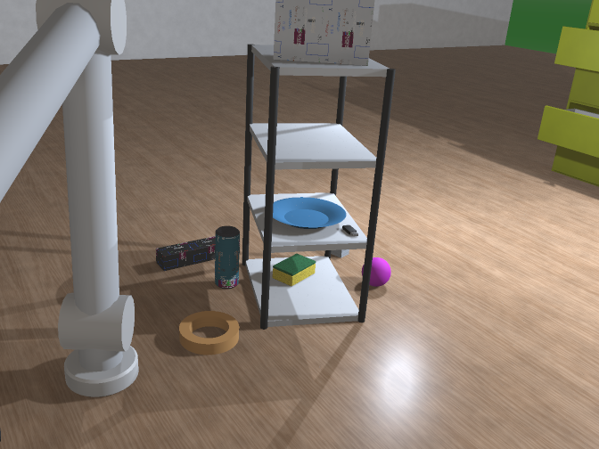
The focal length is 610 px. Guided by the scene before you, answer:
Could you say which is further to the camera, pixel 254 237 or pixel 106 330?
pixel 254 237

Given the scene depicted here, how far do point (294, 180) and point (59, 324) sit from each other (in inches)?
46.43

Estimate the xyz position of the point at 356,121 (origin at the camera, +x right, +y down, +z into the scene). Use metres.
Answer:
(0.267, -0.480, 2.830)

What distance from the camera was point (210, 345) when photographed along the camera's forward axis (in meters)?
1.11

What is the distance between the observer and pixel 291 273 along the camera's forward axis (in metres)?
1.33

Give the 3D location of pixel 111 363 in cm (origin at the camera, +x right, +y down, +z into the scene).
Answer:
(-31.4, 23.2, 100.4)

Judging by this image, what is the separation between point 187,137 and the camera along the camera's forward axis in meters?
2.42

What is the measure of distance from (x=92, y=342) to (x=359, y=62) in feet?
2.15

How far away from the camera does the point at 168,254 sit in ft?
4.57

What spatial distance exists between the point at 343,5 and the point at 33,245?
956 millimetres

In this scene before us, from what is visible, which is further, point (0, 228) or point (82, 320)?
point (0, 228)

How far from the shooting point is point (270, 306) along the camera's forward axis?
1.26 m

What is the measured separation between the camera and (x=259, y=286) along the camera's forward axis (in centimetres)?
133.5

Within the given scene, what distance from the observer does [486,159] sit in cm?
237.8

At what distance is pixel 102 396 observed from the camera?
0.99m

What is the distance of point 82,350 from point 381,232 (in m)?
0.92
